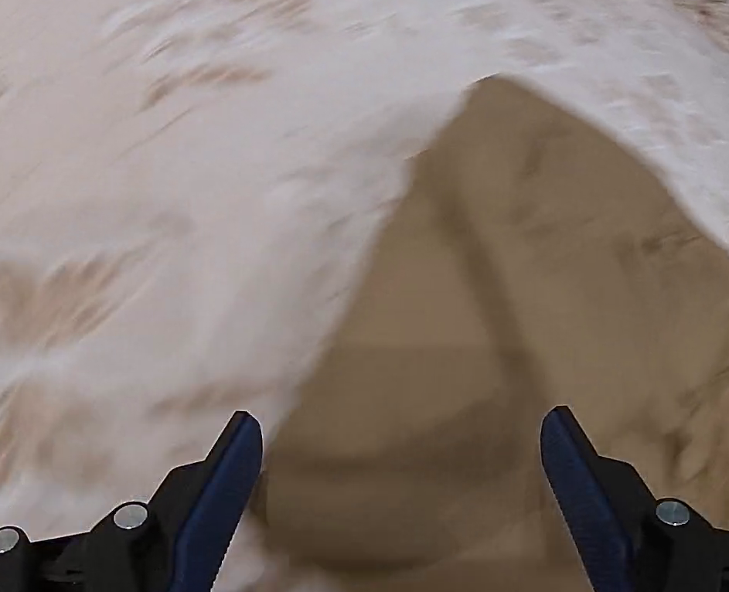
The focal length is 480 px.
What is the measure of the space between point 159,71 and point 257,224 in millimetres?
124

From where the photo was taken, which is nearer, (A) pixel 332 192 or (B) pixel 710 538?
(B) pixel 710 538

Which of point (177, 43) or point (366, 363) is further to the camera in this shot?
point (177, 43)

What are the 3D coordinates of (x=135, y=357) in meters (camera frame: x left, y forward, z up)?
(0.083, 0.159, -0.022)

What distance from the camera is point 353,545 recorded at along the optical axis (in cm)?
12.9

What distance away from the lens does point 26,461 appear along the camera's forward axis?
12.7 centimetres

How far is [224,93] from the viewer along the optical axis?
0.240 meters

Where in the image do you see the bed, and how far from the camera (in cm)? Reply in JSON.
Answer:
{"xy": [90, 165], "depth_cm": 19.2}

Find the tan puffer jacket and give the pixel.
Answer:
(556, 281)

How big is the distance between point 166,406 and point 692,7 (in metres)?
1.439

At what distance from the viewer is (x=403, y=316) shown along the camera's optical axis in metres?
0.156

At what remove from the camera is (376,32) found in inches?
12.51

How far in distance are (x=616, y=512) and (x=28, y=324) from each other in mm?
191

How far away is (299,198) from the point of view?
0.218 m

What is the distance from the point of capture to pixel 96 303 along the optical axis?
163 millimetres

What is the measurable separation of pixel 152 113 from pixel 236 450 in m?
0.194

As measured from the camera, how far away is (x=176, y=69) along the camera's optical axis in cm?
24.0

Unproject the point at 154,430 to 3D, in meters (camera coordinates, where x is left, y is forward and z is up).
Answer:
(0.072, 0.148, -0.045)

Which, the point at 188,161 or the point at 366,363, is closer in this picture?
the point at 366,363
